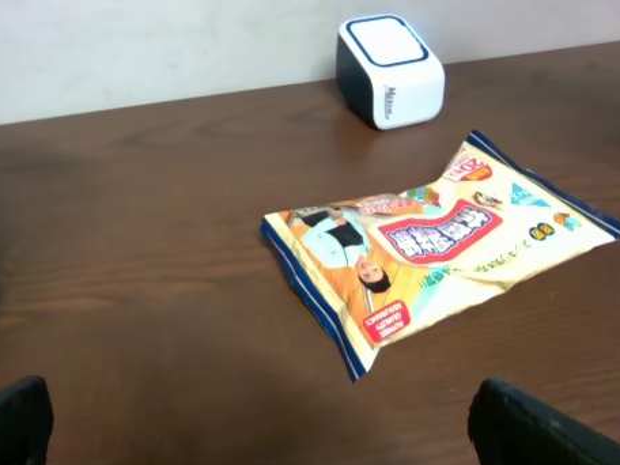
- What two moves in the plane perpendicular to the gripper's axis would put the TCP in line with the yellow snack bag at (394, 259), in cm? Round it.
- Shift 9 cm right and 7 cm down.
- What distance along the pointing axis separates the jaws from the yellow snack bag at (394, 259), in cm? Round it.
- Something like 19 cm.
